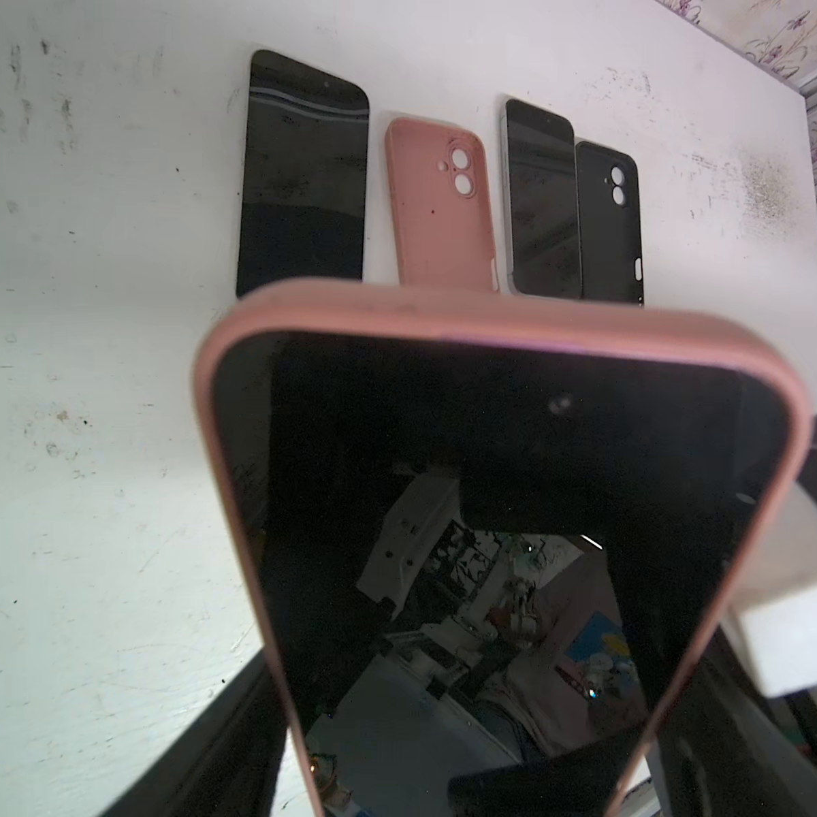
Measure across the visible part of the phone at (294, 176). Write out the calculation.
Physical span ≈ 7.0 cm
Edges: (243, 173), (366, 181)
Span in pixels = √((366 - 243)² + (181 - 173)²) = 123 px
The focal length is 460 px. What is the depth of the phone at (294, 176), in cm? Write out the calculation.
Distance from the camera = focal length × physical span / span in pixels = 460 × 7.0 / 123 = 26.2 cm
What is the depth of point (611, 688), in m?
0.088
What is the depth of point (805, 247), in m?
0.620
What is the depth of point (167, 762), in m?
0.063
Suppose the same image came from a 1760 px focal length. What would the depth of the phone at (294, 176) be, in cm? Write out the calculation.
Distance from the camera = focal length × physical span / span in pixels = 1760 × 7.0 / 123 = 100.2 cm
